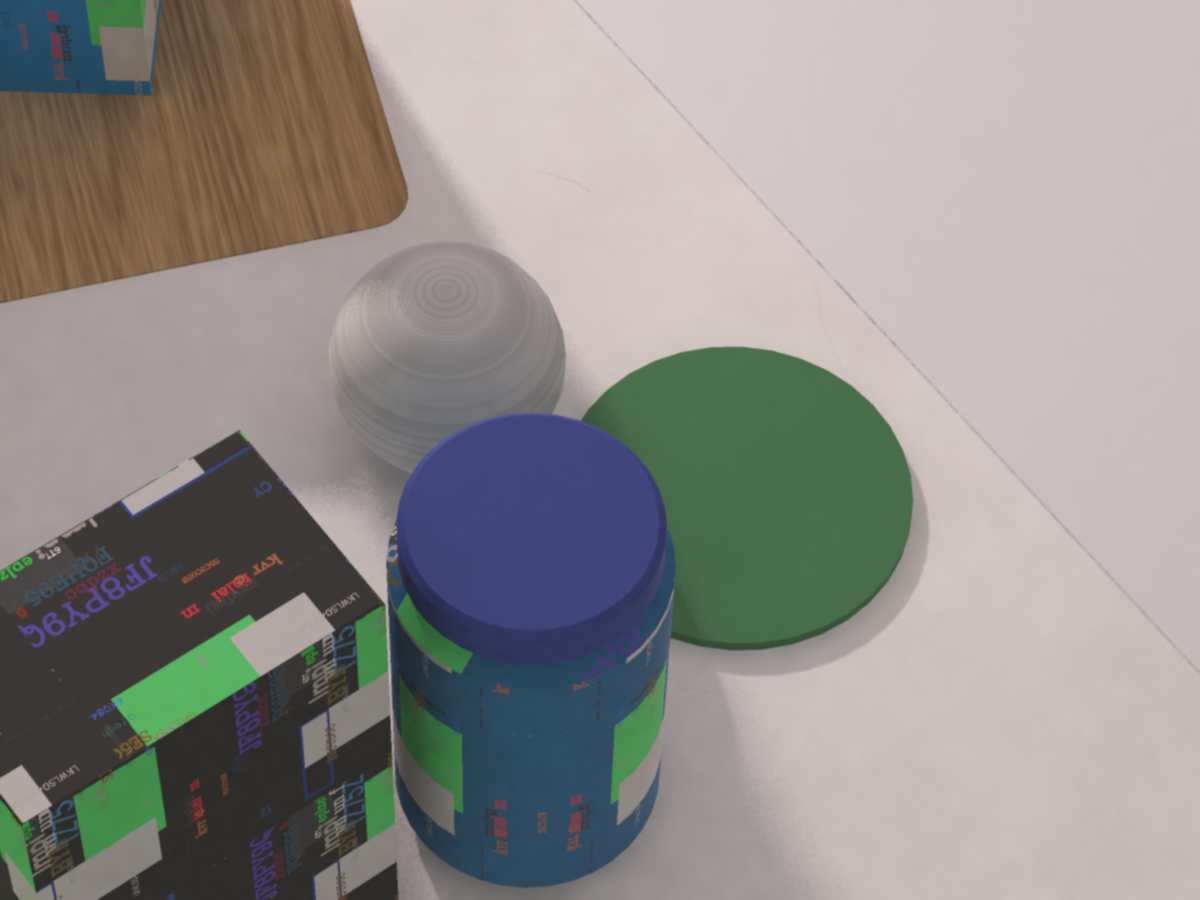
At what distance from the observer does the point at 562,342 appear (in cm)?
107.2

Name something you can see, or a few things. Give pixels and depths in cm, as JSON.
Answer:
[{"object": "ball", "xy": [442, 348], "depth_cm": 104.4}, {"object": "jar", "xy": [529, 648], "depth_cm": 91.9}]

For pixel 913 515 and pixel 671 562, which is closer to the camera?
pixel 671 562

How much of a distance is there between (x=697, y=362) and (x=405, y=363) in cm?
10.7

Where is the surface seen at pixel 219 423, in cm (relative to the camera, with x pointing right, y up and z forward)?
(-11.0, 0.8, 110.4)

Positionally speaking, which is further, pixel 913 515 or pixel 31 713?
pixel 913 515

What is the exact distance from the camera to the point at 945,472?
1.101 m

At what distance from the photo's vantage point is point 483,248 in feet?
3.513

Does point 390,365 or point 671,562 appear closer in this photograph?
point 671,562

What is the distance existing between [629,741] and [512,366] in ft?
0.419

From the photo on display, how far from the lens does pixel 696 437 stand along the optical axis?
1100 millimetres

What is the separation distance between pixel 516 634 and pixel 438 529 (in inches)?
1.37

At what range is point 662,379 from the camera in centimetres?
111.1

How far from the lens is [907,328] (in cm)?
215.2

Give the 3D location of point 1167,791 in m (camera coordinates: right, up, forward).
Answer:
(0.155, -0.093, 1.045)

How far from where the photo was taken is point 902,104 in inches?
88.25

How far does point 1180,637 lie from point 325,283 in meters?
1.004

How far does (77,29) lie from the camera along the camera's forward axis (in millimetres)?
1142
